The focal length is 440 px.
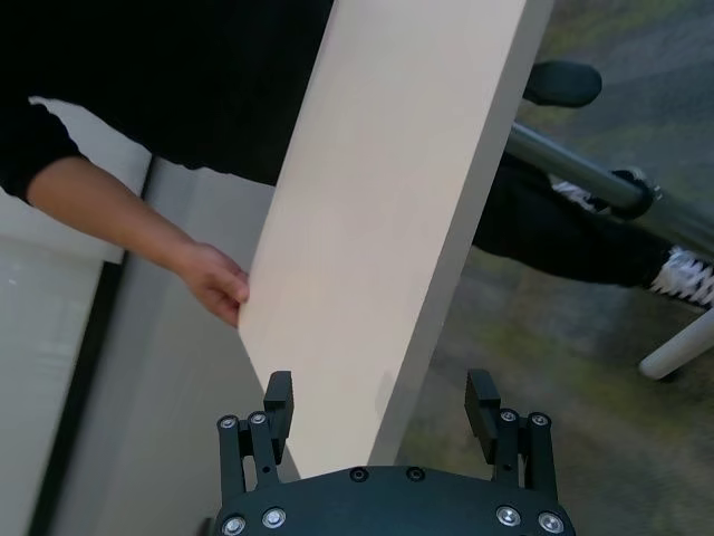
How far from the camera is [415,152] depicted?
0.25 metres

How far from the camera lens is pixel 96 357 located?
48.77 inches

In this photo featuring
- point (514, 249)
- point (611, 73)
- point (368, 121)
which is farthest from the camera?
point (611, 73)

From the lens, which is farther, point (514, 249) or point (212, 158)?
point (514, 249)

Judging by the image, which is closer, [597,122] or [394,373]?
[394,373]

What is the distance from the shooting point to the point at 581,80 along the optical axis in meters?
0.30

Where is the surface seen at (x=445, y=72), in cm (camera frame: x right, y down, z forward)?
(5.2, -11.2, 24.3)

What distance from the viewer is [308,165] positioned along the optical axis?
450 millimetres

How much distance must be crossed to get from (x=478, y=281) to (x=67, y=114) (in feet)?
4.09

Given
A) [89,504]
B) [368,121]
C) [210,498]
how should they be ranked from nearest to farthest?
[368,121]
[89,504]
[210,498]

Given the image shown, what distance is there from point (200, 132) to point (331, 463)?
533 mm

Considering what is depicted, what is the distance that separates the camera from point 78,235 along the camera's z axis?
1.17m

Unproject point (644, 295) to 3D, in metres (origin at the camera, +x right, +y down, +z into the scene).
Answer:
(0.613, 0.048, 0.910)

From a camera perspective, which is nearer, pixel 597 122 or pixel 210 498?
pixel 597 122

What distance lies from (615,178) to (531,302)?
0.74 m

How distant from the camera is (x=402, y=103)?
0.28 metres

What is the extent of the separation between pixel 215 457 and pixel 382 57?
1416 millimetres

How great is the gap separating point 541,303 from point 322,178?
932 mm

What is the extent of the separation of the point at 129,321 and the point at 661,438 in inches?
51.63

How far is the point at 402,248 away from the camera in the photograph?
23.5 cm

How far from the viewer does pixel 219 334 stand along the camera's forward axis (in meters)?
1.37

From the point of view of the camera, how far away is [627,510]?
83.4 centimetres

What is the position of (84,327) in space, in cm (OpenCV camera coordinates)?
(-74.9, 15.4, 121.6)
